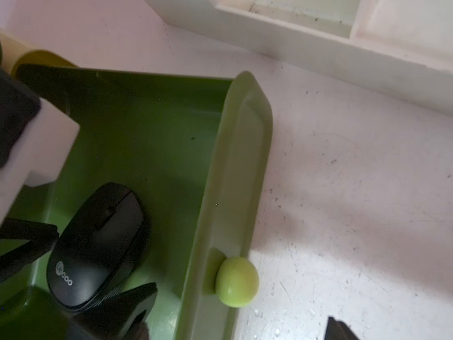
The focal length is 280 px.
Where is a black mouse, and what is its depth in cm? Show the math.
Pixel: (97, 253)
Edges: (66, 227), (131, 272)
Size in pixels = √((131 - 66)² + (272 - 227)²) = 79 px
Real size ≈ 6.0 cm
Distance = focal length · real size / size in pixels = 280 · 6.0 / 79 = 21.3 cm
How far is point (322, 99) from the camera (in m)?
0.18
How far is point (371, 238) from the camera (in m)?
0.16
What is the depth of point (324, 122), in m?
0.18
